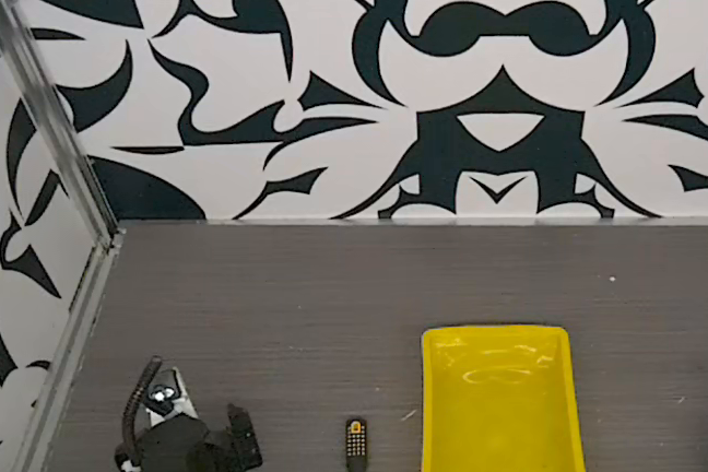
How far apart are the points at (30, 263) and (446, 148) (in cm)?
58.2
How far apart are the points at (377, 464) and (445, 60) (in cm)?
51.7
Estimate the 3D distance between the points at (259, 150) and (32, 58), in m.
0.301
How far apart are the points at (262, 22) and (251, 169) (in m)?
0.241
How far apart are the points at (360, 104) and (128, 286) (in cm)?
43.6
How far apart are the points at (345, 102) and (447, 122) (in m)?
0.142
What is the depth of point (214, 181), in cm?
122.1
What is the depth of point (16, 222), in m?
1.060
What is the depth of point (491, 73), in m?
1.099
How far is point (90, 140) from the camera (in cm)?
116.4
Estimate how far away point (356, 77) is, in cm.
109.6
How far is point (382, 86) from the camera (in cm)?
111.3
